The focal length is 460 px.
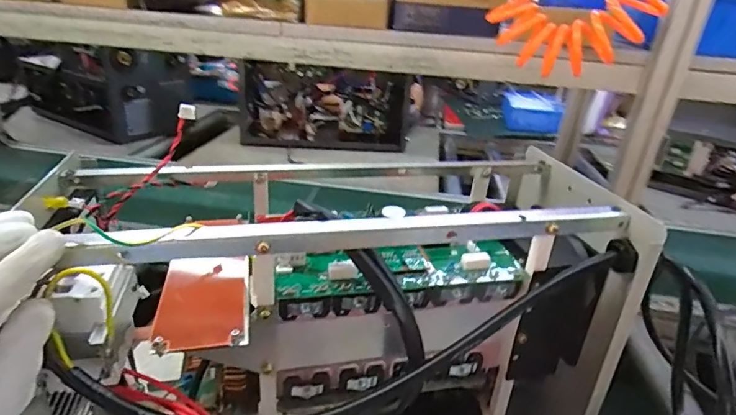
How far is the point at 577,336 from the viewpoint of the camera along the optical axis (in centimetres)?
42.4

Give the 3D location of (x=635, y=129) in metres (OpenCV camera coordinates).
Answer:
(0.400, -0.116, 0.684)

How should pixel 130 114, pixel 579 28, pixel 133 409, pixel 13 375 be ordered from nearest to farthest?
1. pixel 13 375
2. pixel 133 409
3. pixel 579 28
4. pixel 130 114

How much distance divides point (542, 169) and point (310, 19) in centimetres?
47.9

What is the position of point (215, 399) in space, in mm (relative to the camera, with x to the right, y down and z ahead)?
(-127, 159, 380)

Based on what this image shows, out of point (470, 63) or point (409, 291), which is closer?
point (409, 291)

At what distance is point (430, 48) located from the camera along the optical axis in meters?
0.724

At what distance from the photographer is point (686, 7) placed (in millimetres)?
606

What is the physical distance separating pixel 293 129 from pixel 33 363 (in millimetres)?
1330

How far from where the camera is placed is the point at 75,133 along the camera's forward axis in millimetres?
1442

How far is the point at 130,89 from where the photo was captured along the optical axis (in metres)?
1.341

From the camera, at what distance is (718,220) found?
1.174 meters

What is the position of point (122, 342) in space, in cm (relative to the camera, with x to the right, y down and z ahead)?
(-17.7, 9.8, 33.1)

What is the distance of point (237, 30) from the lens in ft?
2.544

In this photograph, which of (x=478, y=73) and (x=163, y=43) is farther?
(x=163, y=43)

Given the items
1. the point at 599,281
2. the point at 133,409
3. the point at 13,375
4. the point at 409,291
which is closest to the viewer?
the point at 13,375

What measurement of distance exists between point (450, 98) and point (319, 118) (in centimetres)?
94.1

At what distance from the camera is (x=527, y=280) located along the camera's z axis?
0.375 metres

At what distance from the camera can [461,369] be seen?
406mm

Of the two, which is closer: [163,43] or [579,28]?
[579,28]

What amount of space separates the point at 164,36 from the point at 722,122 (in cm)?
137.9

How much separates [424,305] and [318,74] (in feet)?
4.046

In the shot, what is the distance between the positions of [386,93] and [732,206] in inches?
40.15
